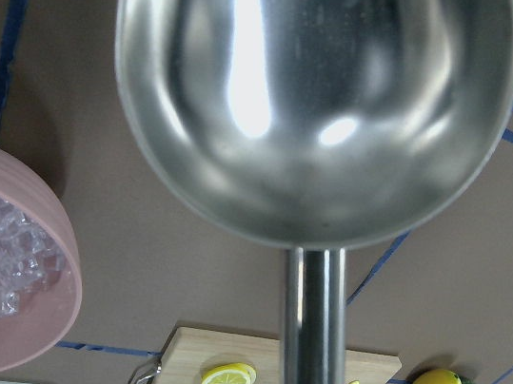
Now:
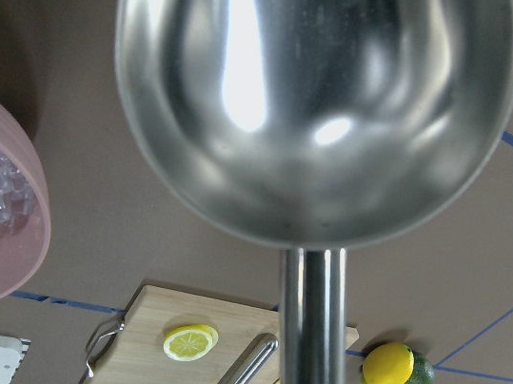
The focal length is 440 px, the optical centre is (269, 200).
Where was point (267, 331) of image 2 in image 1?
hidden
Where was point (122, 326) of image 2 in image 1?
[159, 369]
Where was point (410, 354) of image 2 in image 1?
[457, 380]
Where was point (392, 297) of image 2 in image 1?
[433, 322]
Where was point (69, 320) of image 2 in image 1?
[107, 366]
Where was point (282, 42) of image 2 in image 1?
moved
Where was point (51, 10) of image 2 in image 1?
[72, 72]
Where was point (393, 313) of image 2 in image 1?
[436, 338]
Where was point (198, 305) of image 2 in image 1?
[233, 344]
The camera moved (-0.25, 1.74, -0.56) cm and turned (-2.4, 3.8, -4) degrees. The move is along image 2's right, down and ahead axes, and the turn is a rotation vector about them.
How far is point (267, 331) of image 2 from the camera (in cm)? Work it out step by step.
Same point in image 1: hidden, so can't triangulate
Estimated depth: about 58.5 cm
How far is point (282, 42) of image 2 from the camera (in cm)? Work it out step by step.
Same point in image 1: it moved, so can't triangulate
Estimated depth: about 13.3 cm
